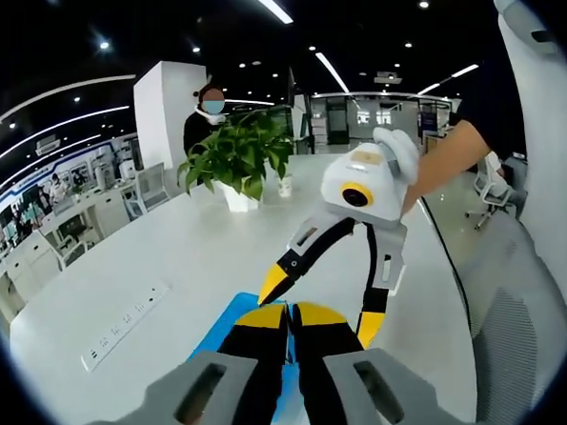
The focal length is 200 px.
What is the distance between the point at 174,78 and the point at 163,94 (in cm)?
37.9

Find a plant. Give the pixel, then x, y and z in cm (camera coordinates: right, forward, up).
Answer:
[235, 155], at (-13.6, 54.8, 16.1)

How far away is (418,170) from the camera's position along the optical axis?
0.451 ft

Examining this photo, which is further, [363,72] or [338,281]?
[363,72]

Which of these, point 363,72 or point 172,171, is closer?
point 172,171

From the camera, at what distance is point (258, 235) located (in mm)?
540

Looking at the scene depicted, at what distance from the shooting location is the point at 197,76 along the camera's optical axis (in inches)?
107.38

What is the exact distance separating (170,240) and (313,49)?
412.5cm

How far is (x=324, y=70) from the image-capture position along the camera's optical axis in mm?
4017

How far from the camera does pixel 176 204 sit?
91.9cm

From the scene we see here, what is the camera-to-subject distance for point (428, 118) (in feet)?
14.02

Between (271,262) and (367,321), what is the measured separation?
30.3cm

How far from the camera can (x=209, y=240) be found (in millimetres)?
546

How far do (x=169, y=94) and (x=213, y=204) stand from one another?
2.75 m

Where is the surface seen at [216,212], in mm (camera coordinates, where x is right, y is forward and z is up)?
(-252, 732, -2)

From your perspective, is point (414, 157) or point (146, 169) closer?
point (414, 157)

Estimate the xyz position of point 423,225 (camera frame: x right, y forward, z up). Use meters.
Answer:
(0.391, 0.465, -0.036)

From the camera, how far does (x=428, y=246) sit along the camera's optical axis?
0.38 meters
